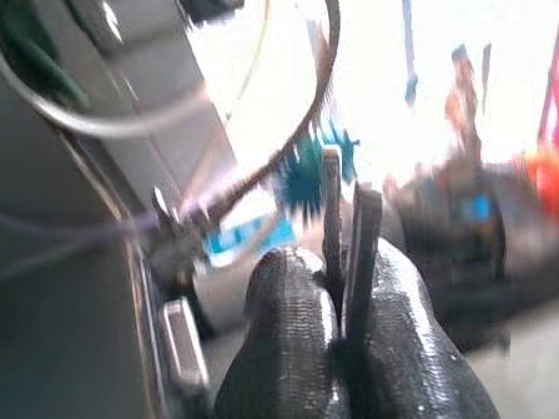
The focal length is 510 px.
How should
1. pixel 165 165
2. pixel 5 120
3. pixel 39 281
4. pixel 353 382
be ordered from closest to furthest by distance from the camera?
pixel 353 382 < pixel 5 120 < pixel 39 281 < pixel 165 165

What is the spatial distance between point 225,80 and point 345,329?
0.450m

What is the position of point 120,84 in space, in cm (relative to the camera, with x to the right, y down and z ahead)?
(-13.8, -10.9, 43.8)

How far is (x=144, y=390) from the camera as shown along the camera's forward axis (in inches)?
14.26

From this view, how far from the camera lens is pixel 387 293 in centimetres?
7.0

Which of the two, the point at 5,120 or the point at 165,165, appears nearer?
the point at 5,120

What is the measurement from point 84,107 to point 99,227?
0.115m

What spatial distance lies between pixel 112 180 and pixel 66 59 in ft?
0.398

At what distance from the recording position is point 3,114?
395 mm

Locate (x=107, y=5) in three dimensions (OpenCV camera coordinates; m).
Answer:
(-0.130, -0.155, 0.386)

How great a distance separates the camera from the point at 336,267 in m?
0.081

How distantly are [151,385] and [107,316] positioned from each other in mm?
82

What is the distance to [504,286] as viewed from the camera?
0.486 m

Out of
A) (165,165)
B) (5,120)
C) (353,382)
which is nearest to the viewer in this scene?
(353,382)

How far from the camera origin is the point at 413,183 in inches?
20.47

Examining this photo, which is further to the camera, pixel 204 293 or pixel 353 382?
pixel 204 293

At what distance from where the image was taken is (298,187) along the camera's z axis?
0.378 metres

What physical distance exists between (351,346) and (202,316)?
452mm

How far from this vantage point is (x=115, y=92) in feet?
1.445

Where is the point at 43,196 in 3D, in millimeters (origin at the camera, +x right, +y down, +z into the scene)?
(-214, -11, 451)

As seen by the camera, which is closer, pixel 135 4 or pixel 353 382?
pixel 353 382

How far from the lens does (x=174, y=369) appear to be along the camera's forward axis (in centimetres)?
40.1

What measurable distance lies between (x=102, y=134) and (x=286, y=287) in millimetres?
398
